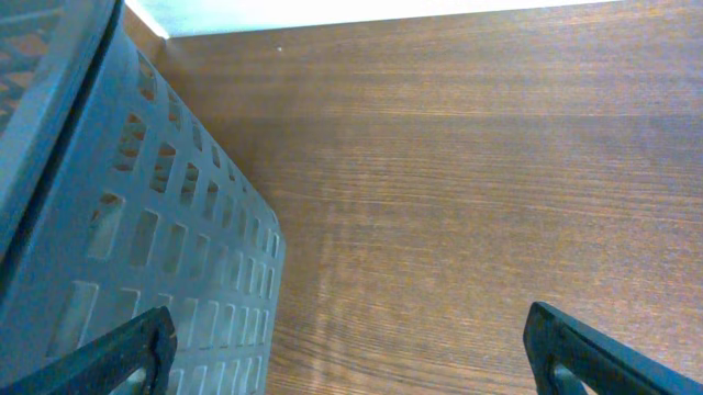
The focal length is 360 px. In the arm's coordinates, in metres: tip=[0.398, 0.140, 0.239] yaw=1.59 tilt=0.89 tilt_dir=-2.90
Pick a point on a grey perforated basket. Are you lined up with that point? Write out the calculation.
Grey perforated basket: pixel (133, 221)
Where the gripper would land, going straight down: (423, 343)
Error right in the picture ≈ -0.102 m
Error up in the picture ≈ 0.043 m
Picture right, in the arm's axes = (cos(yaw), sin(yaw)) = (cos(1.59), sin(1.59)) = (-0.019, 1.000)
Picture up, in the arm's axes = (-sin(yaw), cos(yaw)) = (-1.000, -0.019)
Move = error right × picture right + error up × picture up = -0.102 × (-0.019, 1.000) + 0.043 × (-1.000, -0.019) = (-0.041, -0.103) m
Target = tip + move = (0.398, 0.140) + (-0.041, -0.103) = (0.357, 0.037) m
Length of the move = √((-0.041)² + (-0.103)²) = 0.111 m
Lined up (within 0.02 m)? 0.111 ≥ 0.02, so no
